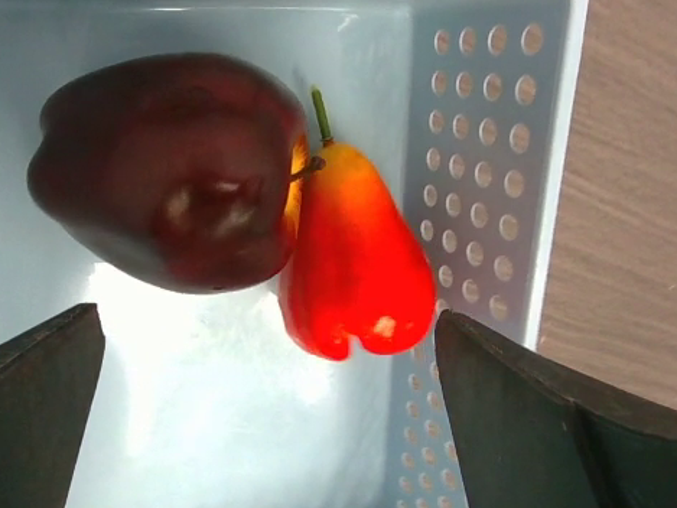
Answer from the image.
**Question:** If I'm looking through this camera, how far away is the dark red apple? Reply in plain English.
**Answer:** 151 millimeters or so.

**Question:** I need to center on the dark red apple. Shift left or right? Reply in plain English.
**Answer:** Confirmed: left.

